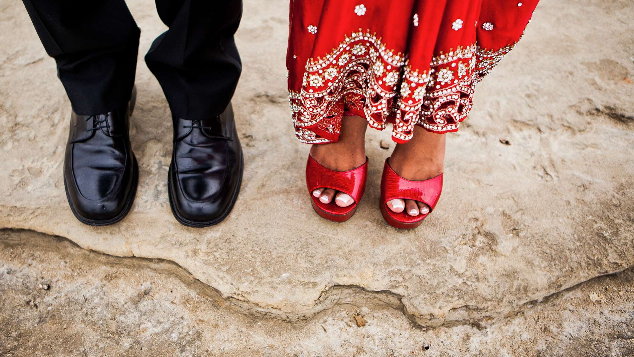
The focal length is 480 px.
So how far is the red platform sandal at 407,192 from the black leather dress shoe at 100,166?
Answer: 17.8 inches
Not the length, the width: how wide is the black leather dress shoe at 100,166?
Answer: 4.4 inches
Set the gripper width for the red platform sandal at 407,192: how wide is it?
Answer: 3.5 inches
What's the depth to the black leather dress shoe at 100,166?
Answer: 28.4 inches
